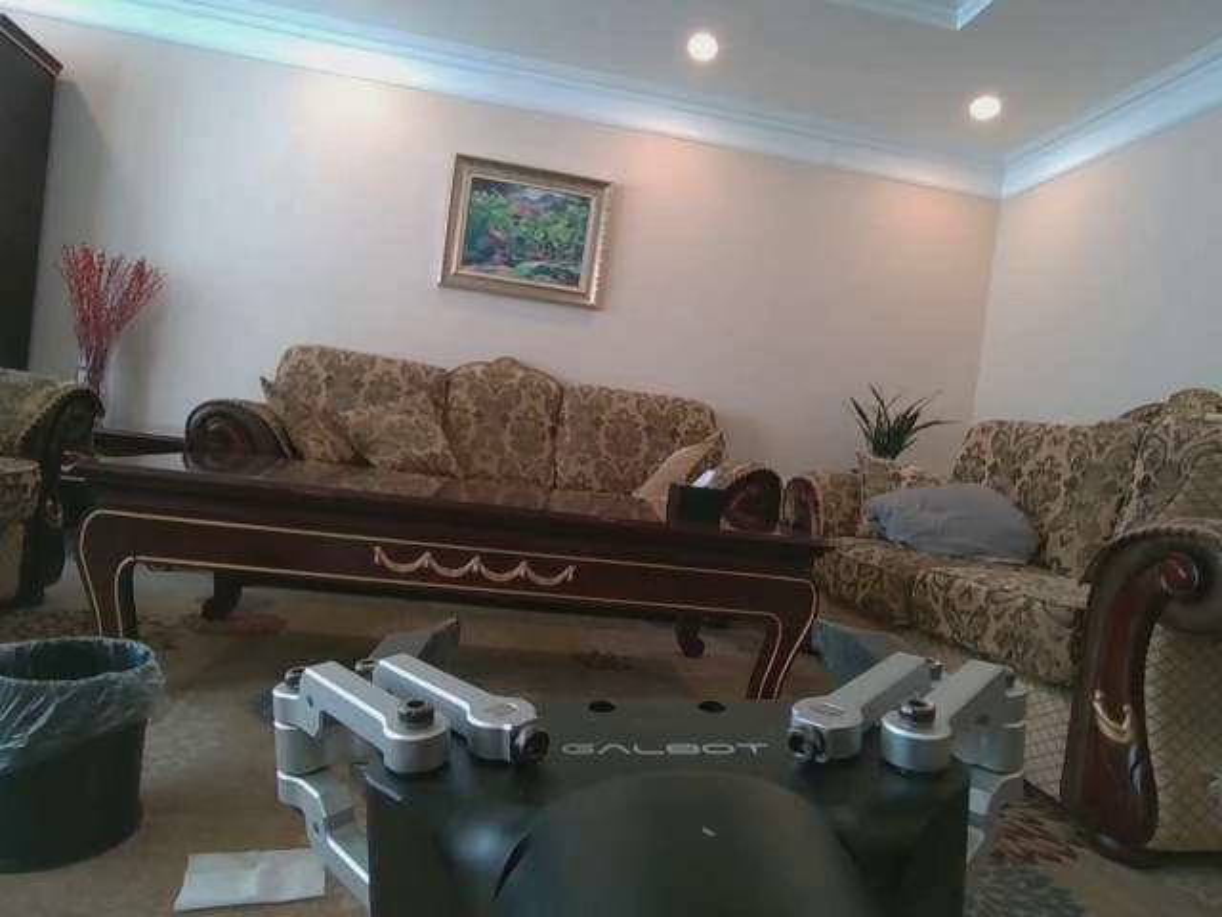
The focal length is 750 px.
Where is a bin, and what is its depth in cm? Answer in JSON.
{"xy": [69, 746], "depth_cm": 103.1}
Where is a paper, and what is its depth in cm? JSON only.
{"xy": [247, 877], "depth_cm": 106.8}
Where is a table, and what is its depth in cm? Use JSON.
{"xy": [442, 547], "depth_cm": 171.9}
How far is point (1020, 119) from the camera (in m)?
3.727
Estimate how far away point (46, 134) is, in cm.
338.7
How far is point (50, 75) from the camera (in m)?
3.367
